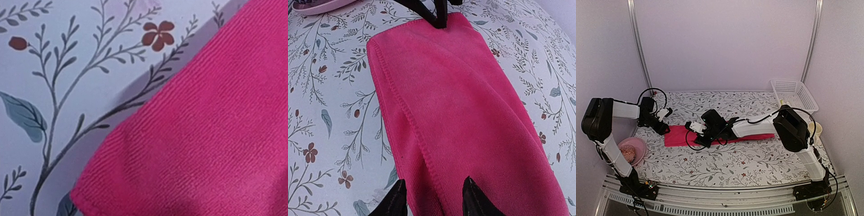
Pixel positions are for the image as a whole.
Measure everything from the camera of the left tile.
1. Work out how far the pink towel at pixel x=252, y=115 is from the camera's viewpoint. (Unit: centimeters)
around 10.3 centimeters
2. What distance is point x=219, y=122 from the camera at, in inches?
around 4.0 inches
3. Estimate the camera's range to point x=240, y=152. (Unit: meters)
around 0.102 meters
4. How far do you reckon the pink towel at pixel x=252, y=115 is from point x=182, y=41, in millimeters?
around 42 millimeters
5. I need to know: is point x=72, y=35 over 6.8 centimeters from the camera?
yes
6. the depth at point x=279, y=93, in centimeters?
around 10.3 centimeters
